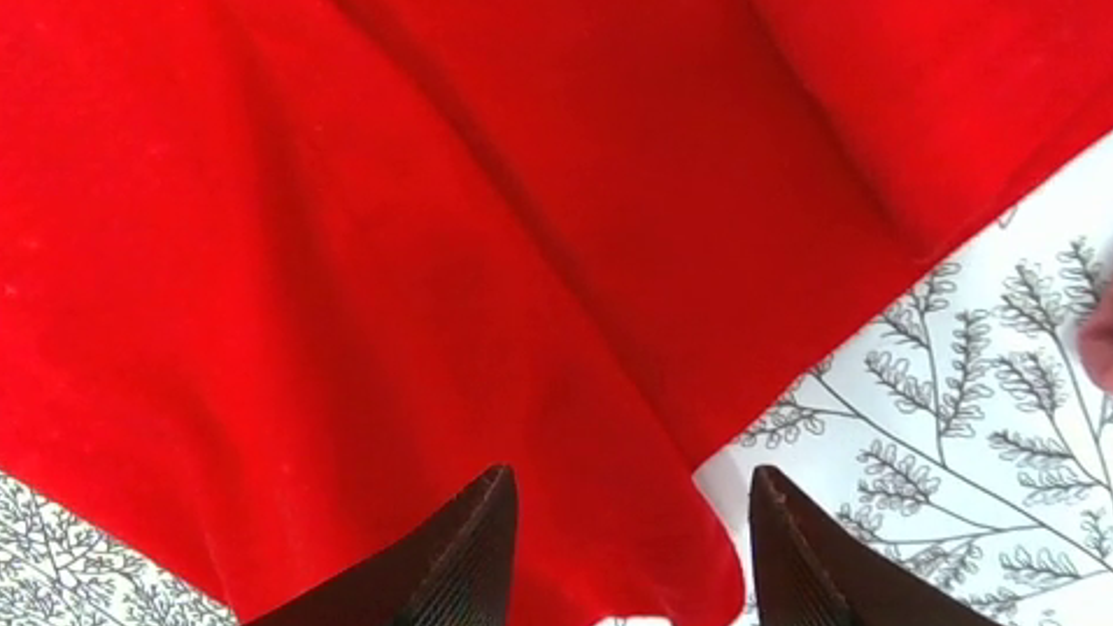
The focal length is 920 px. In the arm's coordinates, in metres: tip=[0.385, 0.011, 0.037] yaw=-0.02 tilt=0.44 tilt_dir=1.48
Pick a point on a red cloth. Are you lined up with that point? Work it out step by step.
Red cloth: pixel (369, 145)
Going straight down, the gripper lands at: (626, 422)
Offset right in the picture ~ -0.040 m
Offset up in the picture ~ 0.049 m
Picture right, in the arm's axes = (cos(yaw), sin(yaw)) = (cos(-0.02), sin(-0.02)) = (1.000, -0.020)
Picture up, in the arm's axes = (-sin(yaw), cos(yaw)) = (0.020, 1.000)
Move = offset right * picture right + offset up * picture up = -0.040 * (1.000, -0.020) + 0.049 * (0.020, 1.000) = (-0.039, 0.050) m
New position = tip + move = (0.385, 0.011) + (-0.039, 0.050) = (0.346, 0.061) m
Length of the move = sqrt((-0.039)**2 + 0.050**2) = 0.063 m
Lined up (within 0.02 m)? 0.063 >= 0.02, so no
